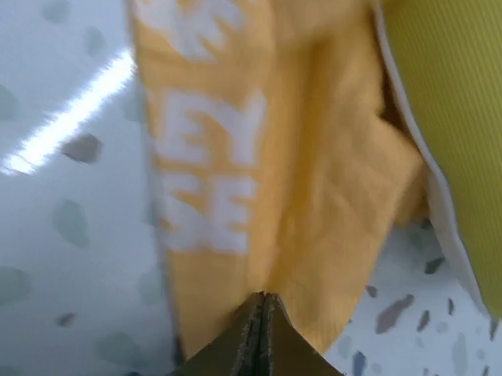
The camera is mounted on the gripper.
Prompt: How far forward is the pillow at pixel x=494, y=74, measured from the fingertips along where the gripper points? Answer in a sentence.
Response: The approach-axis offset between the TCP and the pillow at pixel x=494, y=74 is 2.8 cm.

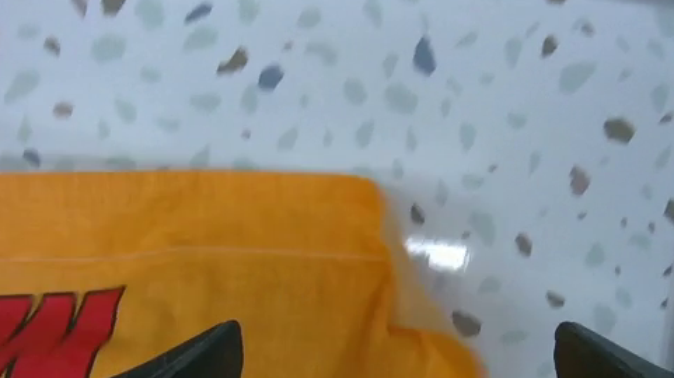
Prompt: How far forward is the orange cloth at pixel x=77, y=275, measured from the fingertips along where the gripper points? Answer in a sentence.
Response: The approach-axis offset between the TCP and the orange cloth at pixel x=77, y=275 is 10.4 cm.

